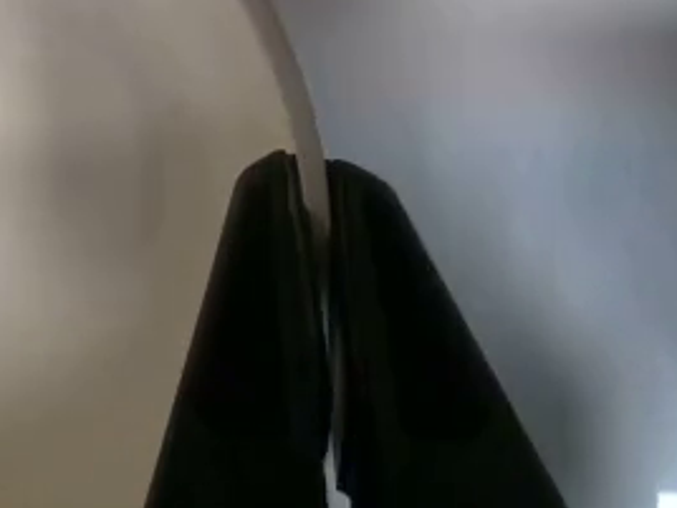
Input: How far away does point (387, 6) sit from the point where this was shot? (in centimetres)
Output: It's about 29.5 centimetres away.
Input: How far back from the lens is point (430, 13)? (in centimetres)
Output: Roughly 29.1 centimetres from the viewpoint.
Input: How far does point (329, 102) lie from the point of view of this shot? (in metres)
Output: About 0.300 metres.
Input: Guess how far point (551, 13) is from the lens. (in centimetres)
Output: It's roughly 28.3 centimetres from the lens.
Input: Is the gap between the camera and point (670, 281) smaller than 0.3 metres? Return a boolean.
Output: False
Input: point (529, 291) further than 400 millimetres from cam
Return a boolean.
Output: True
